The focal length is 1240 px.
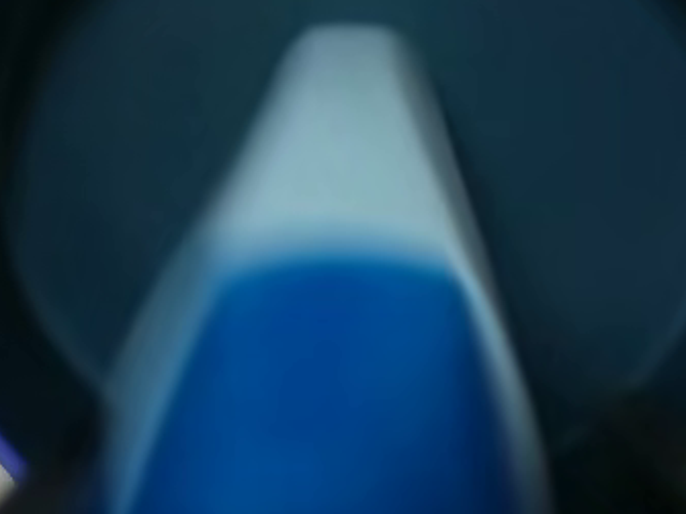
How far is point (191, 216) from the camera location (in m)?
0.23

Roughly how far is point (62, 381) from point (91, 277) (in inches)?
0.79

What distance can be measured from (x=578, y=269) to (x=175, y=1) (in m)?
0.09

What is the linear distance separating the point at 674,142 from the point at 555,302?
0.04 meters

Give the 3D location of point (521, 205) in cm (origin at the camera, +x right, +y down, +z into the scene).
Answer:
(3.2, -0.9, 22.7)

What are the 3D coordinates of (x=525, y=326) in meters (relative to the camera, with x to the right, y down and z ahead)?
(0.034, 0.013, 0.233)

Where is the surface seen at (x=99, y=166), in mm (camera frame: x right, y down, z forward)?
(-45, -17, 230)

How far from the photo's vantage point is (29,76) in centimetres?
22.3

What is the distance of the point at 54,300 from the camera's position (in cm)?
23.7

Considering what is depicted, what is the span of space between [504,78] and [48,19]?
8.2 centimetres

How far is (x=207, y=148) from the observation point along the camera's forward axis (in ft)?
0.75

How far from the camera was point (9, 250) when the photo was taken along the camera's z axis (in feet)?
0.76

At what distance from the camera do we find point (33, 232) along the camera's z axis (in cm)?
23.4

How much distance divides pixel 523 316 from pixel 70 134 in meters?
0.09

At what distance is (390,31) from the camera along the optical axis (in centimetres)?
21.8

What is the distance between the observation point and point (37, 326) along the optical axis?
236 millimetres

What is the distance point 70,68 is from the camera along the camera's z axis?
0.22 m

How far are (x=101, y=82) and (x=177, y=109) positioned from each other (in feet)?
0.05
